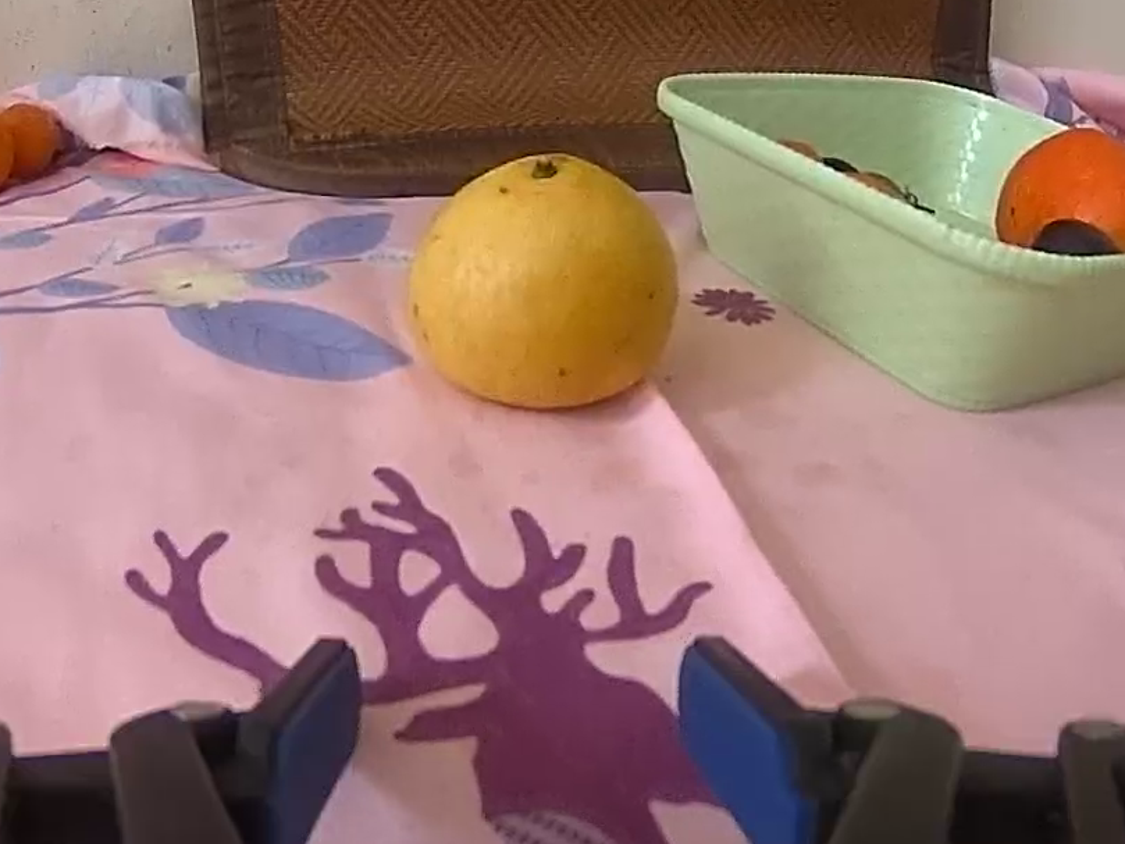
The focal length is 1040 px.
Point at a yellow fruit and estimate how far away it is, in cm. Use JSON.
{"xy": [545, 289], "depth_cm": 22.5}
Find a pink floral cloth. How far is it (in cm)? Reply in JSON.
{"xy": [59, 459], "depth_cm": 21.8}
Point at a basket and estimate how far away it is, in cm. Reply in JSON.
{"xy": [985, 327], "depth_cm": 24.5}
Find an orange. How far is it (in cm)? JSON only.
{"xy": [1085, 177], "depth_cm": 28.6}
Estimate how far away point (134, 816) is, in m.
0.08
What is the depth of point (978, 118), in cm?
39.4
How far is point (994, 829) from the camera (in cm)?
9.0
